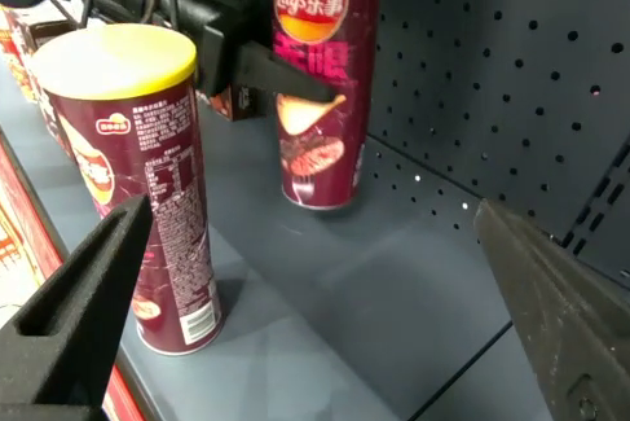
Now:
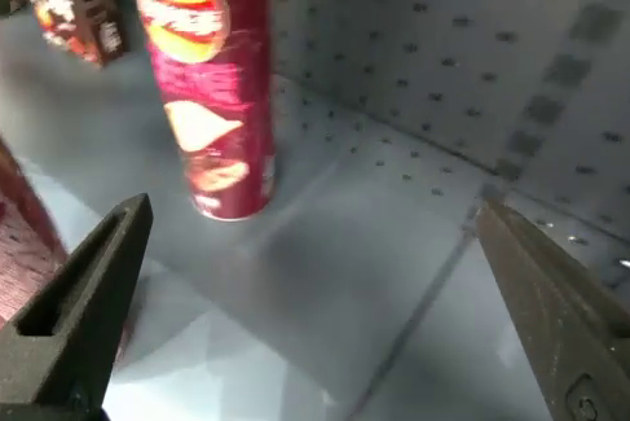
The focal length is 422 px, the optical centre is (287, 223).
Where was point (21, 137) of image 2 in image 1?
hidden
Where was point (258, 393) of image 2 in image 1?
[321, 389]
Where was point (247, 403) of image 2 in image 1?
[311, 395]
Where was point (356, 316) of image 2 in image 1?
[417, 347]
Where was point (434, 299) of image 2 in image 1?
[491, 349]
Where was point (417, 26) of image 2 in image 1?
[502, 112]
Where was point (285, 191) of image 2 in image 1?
[368, 236]
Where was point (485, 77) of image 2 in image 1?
[557, 157]
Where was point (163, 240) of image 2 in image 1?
[261, 256]
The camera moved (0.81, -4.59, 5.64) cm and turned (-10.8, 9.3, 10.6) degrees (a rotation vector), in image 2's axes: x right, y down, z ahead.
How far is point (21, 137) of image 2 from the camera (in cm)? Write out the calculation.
Same point in image 1: hidden, so can't triangulate
Depth by eye ≈ 41.0 cm
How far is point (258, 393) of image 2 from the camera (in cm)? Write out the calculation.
Same point in image 1: (321, 389)
Lens distortion: small
Without the rotation = (321, 389) rotated by (10.8, -9.3, -10.6) degrees = (274, 300)
Parallax in y = 300 - 393 = -93 px
Pixels from centre = 300 - 223 = 77 px
Depth = (focal length · move down - pixels from centre · move ahead) / parallax = (422 · (-4.59) - 77 · 5.64) / (-93) = (-1936.98 - 434.28) / (-93) = -2371.26 / (-93) = 25.5 cm
